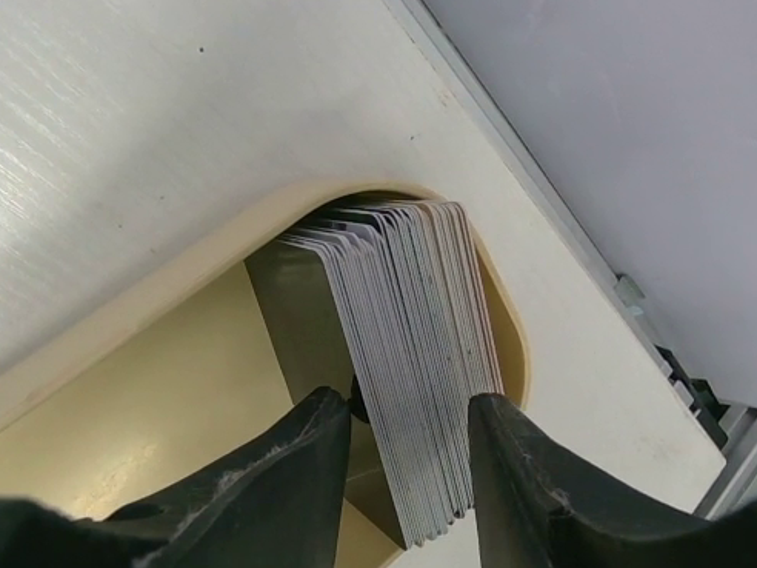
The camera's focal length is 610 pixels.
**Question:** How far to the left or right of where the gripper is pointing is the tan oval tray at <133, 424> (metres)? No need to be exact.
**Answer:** Left: 0.08m

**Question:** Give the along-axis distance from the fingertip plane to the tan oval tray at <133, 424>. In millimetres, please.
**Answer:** About 9mm

